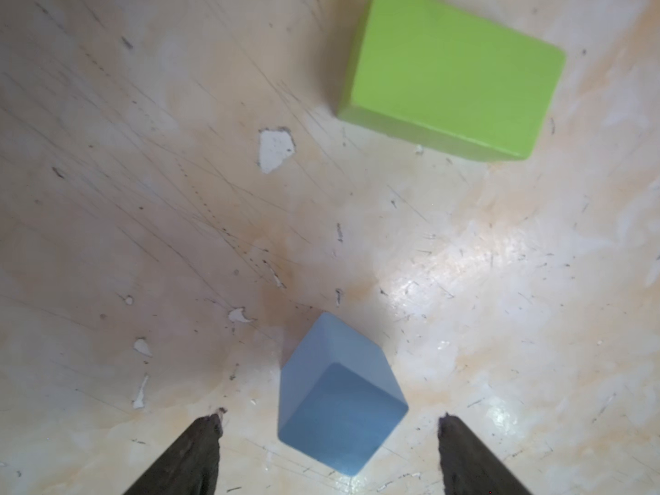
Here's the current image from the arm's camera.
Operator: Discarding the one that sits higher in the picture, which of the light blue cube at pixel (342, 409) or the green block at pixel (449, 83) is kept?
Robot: The light blue cube.
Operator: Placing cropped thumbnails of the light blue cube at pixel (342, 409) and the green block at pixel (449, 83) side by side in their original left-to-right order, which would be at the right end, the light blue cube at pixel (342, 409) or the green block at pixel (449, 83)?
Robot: The green block.
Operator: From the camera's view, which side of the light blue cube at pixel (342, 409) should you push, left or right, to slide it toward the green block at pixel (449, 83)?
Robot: Left.
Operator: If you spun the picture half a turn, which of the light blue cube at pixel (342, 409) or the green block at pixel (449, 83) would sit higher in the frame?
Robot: The light blue cube.
